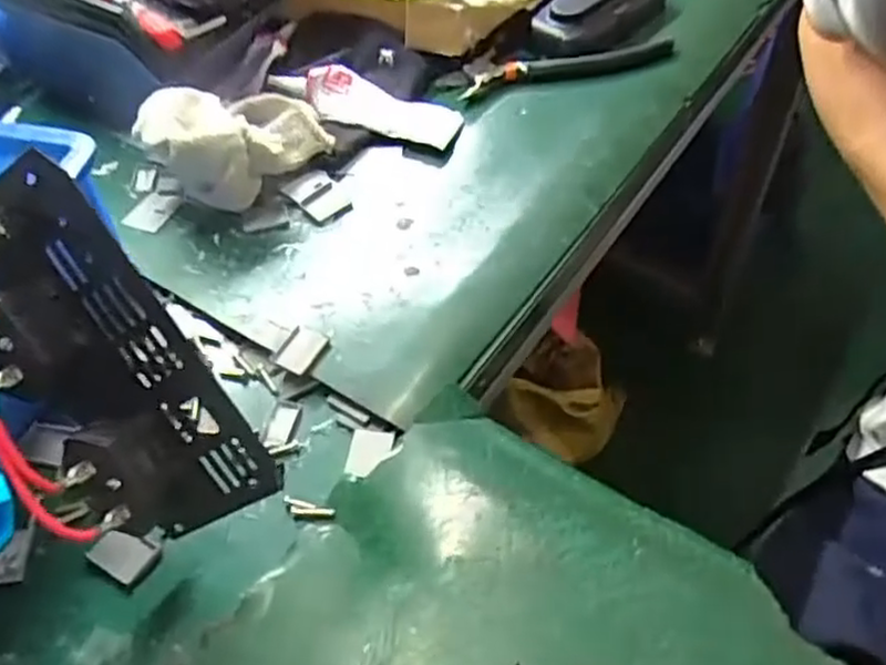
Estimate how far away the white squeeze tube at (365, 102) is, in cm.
47.6
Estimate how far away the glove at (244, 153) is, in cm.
42.9
